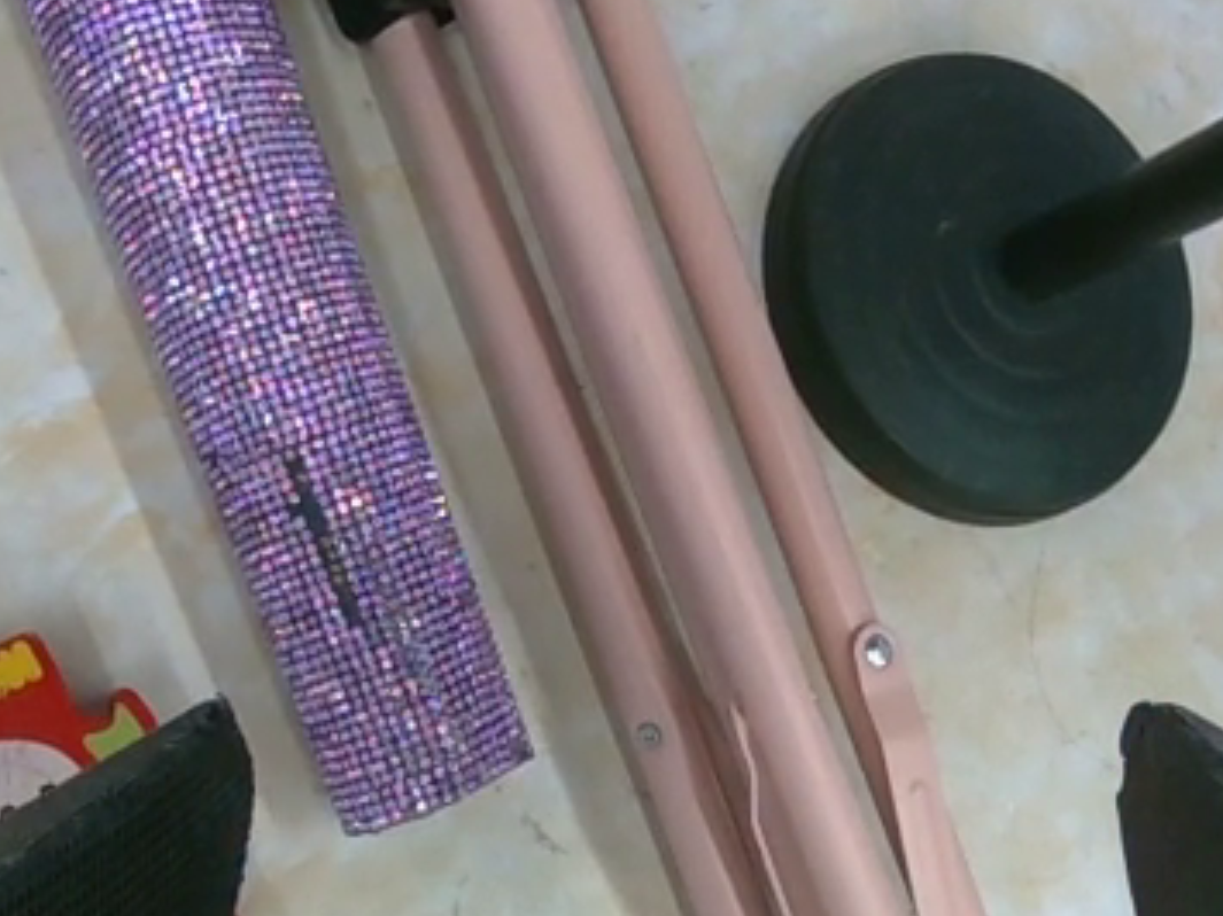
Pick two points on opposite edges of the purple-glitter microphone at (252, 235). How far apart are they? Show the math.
Physical size ~ 3.7 cm
Edge pixels: (130, 284), (338, 201)
Size in pixels = sqrt((338 - 130)**2 + (284 - 201)**2) = 224 px
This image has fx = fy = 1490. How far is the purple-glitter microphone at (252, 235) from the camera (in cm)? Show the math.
Distance = focal length * physical size / size in pixels = 1490 * 3.7 / 224 = 24.6 cm
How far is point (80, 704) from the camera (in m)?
0.261
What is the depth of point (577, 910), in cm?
29.2
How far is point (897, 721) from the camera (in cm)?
28.3
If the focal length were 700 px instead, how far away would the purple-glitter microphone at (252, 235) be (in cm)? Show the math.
Distance = focal length * physical size / size in pixels = 700 * 3.7 / 224 = 11.6 cm
